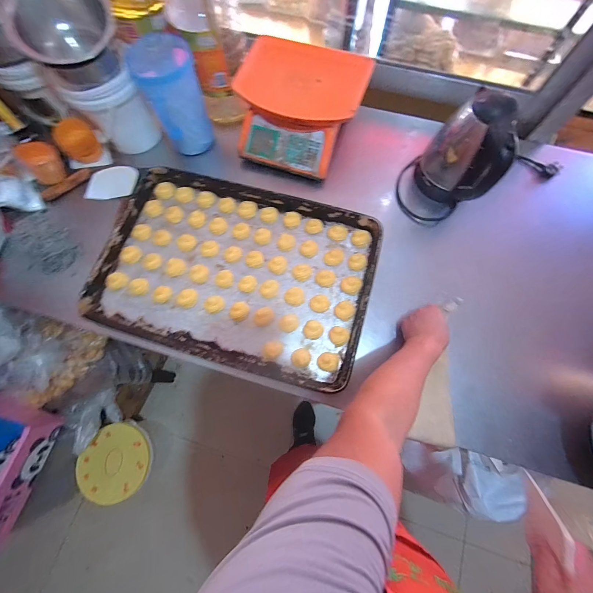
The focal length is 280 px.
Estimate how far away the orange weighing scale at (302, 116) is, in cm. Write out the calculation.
Opposite edges: (312, 44), (275, 168)
Actual span ≈ 31.7 cm
Span in pixels = sqrt((312 - 275)^2 + (168 - 44)^2) = 129 px
Distance from the camera = focal length * actual span / span in pixels = 280 * 31.7 / 129 = 68.8 cm
